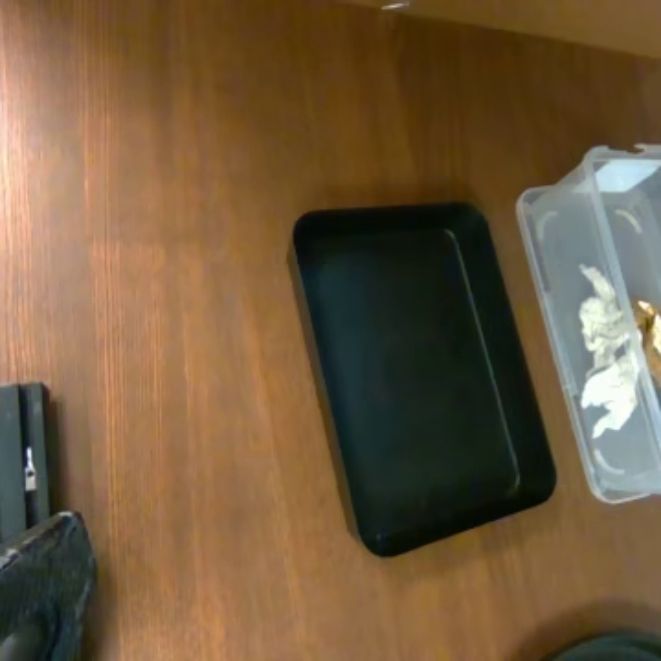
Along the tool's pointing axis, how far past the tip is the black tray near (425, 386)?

0.379m

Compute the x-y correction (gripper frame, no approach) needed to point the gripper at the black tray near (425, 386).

0.032m right, 0.203m down

